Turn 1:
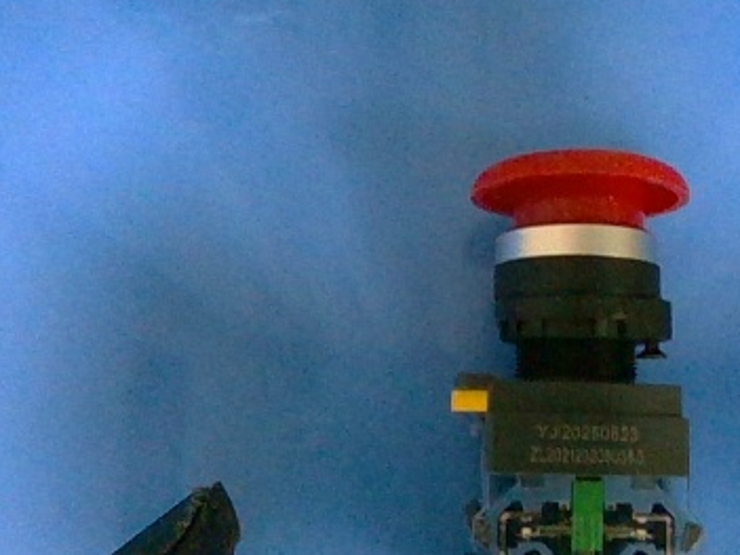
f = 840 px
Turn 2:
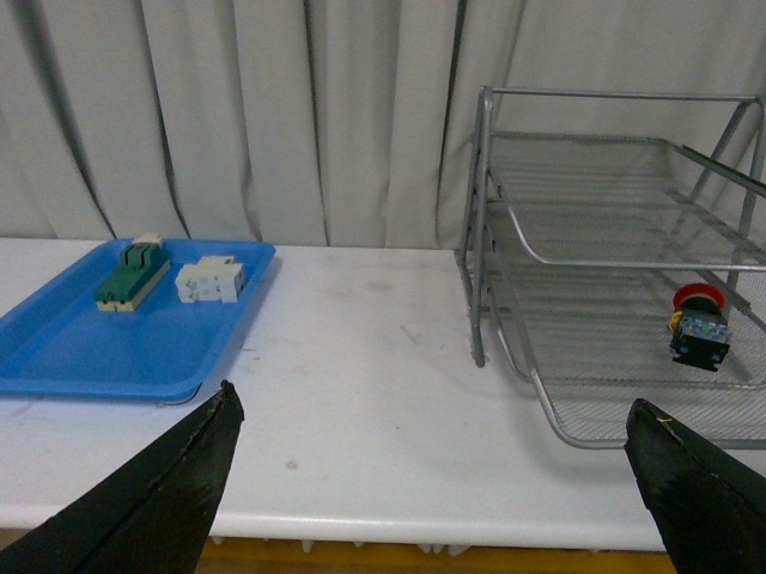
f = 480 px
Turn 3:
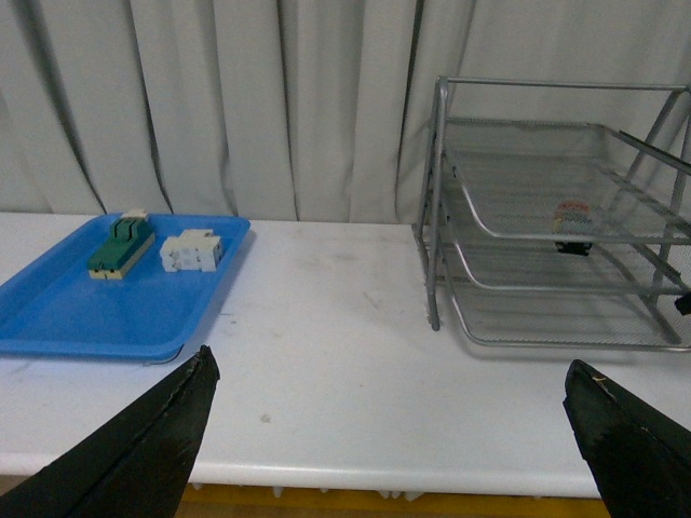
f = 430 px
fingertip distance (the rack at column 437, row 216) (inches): 17.6
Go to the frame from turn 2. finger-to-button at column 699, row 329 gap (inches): 14.3
